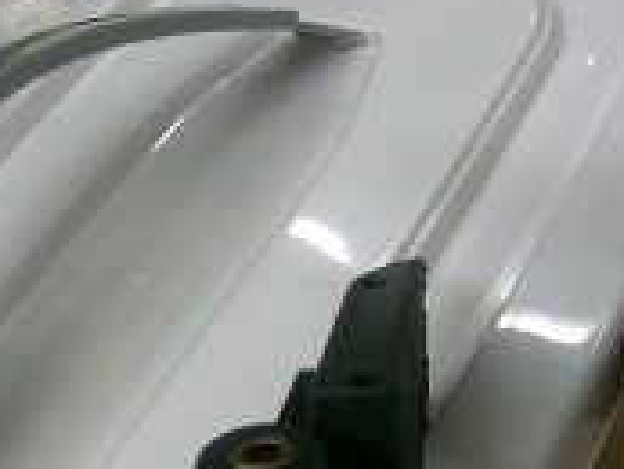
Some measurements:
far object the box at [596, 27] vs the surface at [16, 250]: the surface at [16, 250]
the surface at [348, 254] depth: 152 mm
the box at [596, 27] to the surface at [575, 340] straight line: 89 mm
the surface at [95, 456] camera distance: 148 mm
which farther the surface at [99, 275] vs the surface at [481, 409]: the surface at [99, 275]
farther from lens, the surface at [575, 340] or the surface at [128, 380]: the surface at [128, 380]
